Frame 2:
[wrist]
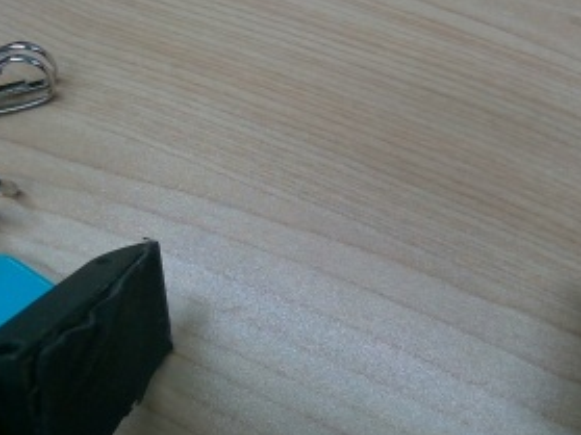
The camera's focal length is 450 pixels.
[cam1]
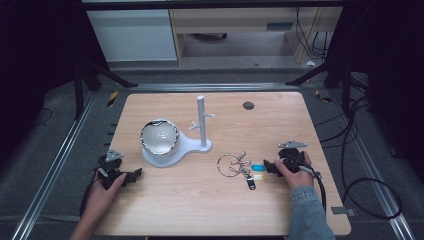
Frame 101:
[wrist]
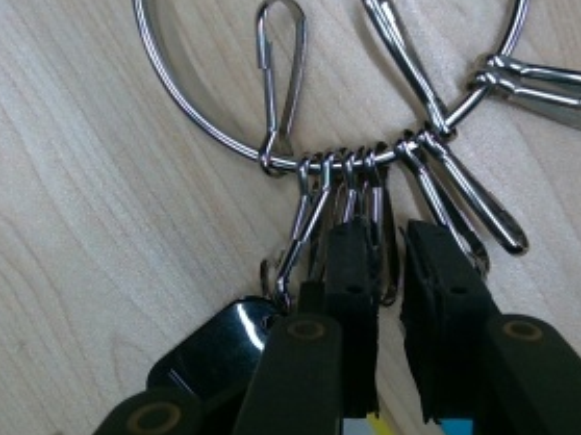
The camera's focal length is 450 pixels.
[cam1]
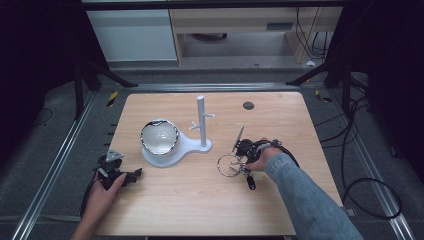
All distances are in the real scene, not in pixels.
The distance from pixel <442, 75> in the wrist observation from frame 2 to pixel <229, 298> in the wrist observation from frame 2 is 0.086 meters.
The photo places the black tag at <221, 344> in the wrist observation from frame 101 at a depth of 0.108 meters.
